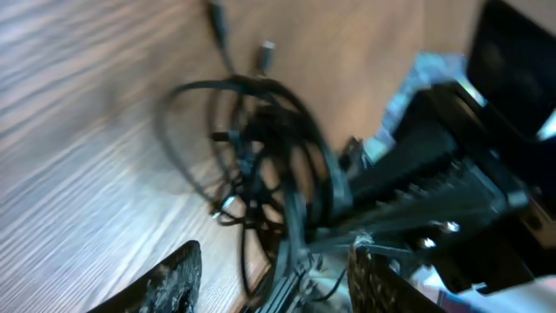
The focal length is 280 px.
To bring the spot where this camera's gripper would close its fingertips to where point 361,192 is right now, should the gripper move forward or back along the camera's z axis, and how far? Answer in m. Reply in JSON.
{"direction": "forward", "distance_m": 0.030}

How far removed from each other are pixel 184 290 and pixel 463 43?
83.2 cm

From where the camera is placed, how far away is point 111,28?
18.0 centimetres

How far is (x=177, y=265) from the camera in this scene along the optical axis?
0.241ft

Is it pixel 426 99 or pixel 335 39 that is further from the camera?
pixel 335 39

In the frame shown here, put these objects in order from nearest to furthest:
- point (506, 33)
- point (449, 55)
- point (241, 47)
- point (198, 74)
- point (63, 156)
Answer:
point (506, 33) < point (63, 156) < point (198, 74) < point (241, 47) < point (449, 55)

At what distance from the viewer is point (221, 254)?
31.5cm

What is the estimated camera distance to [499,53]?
10.1 cm

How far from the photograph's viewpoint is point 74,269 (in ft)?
0.650

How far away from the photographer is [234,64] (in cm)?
26.5

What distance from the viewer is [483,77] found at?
114 mm

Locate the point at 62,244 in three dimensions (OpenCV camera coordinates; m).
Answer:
(-0.146, 0.059, 0.188)

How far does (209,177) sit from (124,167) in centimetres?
8.3

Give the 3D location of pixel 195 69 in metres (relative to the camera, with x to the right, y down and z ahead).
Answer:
(-0.070, -0.073, 0.234)

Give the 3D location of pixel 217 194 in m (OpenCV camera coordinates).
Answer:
(-0.063, 0.038, 0.289)

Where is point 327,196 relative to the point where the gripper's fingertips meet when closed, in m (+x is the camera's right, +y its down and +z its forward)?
(0.022, -0.017, 0.028)

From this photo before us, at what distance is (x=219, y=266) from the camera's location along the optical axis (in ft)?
1.041

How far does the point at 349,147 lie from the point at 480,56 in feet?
1.310

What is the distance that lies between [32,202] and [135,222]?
0.071 metres

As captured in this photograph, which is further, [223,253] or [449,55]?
[449,55]

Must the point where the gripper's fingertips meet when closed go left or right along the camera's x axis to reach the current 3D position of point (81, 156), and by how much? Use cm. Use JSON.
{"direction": "left", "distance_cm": 13.0}

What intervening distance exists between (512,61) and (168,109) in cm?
21.2

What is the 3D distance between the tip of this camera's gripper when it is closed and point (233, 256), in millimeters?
257

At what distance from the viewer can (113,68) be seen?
0.187 m

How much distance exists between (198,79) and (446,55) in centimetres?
73.1

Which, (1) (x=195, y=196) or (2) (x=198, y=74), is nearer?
(2) (x=198, y=74)

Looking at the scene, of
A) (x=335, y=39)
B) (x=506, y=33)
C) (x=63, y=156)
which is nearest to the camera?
(x=506, y=33)
